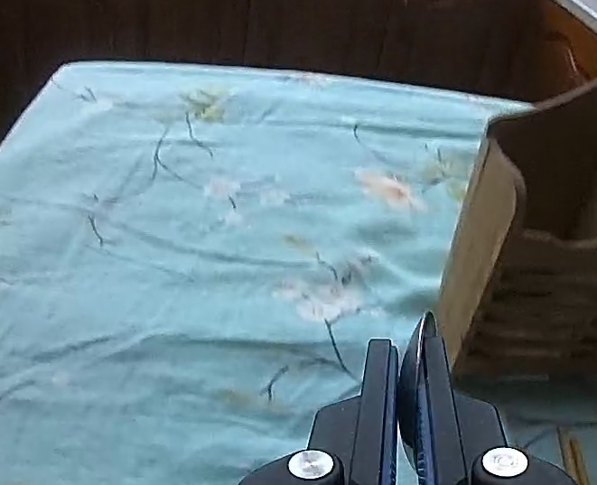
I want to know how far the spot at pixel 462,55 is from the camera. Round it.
136 cm

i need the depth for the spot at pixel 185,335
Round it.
32 cm

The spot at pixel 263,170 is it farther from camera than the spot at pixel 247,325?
yes

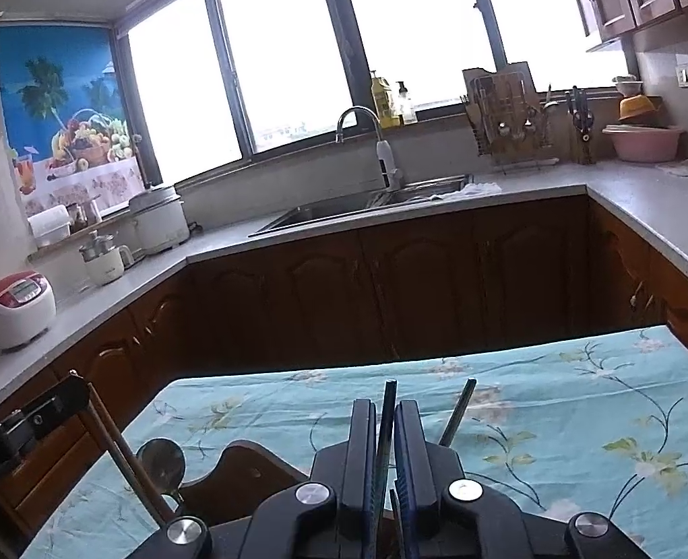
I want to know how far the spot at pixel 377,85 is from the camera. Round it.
166 cm

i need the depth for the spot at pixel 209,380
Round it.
64 cm

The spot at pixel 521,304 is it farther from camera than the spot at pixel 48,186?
no

